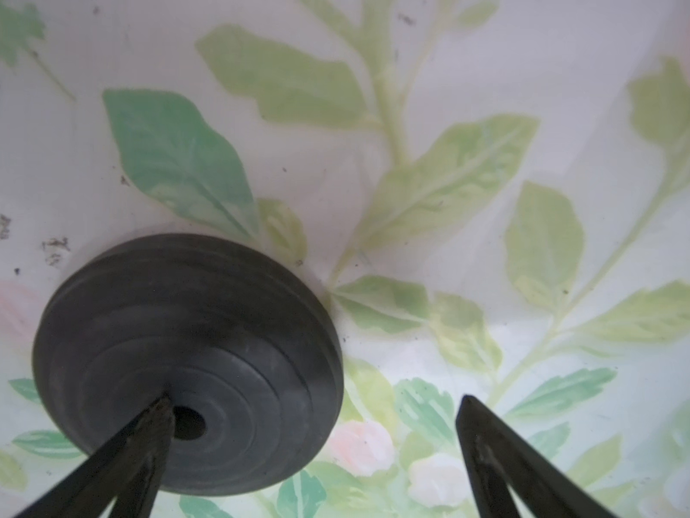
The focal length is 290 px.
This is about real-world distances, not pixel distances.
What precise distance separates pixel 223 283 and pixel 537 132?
107 mm

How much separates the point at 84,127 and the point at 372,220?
0.091 meters

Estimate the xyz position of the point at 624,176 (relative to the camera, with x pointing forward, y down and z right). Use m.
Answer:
(0.101, -0.025, 0.088)

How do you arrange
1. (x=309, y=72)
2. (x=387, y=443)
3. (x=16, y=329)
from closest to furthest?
(x=309, y=72) → (x=16, y=329) → (x=387, y=443)

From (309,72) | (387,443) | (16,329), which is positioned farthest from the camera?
(387,443)

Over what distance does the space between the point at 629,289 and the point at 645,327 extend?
0.071ft

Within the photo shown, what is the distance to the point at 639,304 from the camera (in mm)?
123

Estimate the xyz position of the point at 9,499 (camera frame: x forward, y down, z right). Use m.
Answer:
(0.147, 0.125, -0.185)

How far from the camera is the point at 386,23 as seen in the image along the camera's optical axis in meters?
0.077

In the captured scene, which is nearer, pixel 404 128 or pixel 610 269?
pixel 404 128

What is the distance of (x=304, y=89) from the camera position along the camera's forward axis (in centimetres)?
8.1

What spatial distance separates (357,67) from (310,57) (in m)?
0.013

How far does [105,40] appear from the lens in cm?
7.1

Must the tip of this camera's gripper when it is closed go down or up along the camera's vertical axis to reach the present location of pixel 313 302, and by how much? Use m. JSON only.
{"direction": "up", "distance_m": 0.033}

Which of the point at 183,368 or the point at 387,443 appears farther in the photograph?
the point at 387,443

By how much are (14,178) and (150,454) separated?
3.54 inches

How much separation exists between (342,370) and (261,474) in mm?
53

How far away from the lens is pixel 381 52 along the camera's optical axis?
7.9 cm

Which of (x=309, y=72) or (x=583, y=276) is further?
(x=583, y=276)

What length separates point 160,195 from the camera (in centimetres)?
8.8

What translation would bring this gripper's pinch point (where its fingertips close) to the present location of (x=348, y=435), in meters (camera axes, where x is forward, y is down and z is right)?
(0.044, 0.030, 0.010)

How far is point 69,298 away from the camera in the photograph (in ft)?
0.292

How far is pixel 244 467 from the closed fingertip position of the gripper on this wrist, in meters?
0.047

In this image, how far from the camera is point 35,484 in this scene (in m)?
0.143

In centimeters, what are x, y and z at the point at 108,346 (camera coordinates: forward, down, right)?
(9.2, 2.8, -8.1)

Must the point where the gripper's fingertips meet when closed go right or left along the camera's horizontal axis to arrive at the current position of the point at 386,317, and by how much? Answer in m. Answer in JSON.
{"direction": "right", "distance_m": 0.024}

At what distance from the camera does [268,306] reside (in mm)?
96
